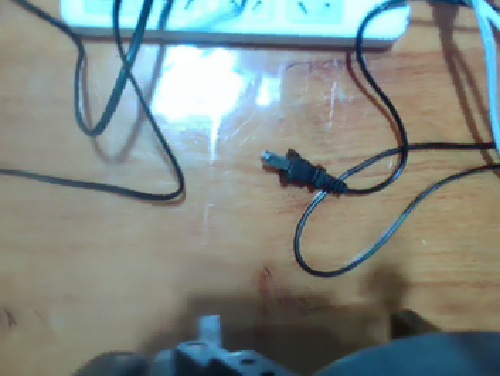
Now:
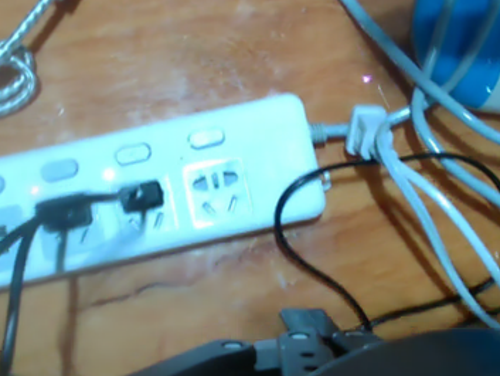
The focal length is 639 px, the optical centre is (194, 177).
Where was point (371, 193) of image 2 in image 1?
[441, 40]
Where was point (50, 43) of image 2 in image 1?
out of view
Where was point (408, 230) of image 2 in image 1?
[462, 80]
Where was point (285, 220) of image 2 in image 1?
[366, 36]
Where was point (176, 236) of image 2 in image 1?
[267, 25]
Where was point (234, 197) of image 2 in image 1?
[327, 4]
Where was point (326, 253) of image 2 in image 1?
[387, 81]
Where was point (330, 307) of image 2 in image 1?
[377, 126]
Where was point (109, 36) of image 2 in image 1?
out of view
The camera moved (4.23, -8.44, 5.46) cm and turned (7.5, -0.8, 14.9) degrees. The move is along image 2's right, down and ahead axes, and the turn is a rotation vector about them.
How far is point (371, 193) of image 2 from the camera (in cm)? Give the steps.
Match in image 1: (441, 40)
Lens distortion: small
With the camera's turn undone = (441, 40) rotated by (-7.5, 0.8, -14.9) degrees = (413, 66)
Disparity in y = 66 - 193 = -127 px
Pixels from centre = 66 - 177 = -111 px
Depth = (focal length * move down - pixels from centre * move ahead) / disparity = (639 * (-8.44) - (-111) * 5.46) / (-127) = (-5393.16 - (-606.06)) / (-127) = -4787.1 / (-127) = 37.7 cm
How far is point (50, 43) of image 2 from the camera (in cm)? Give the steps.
Match in image 1: out of view, so can't triangulate
Depth: about 40.0 cm
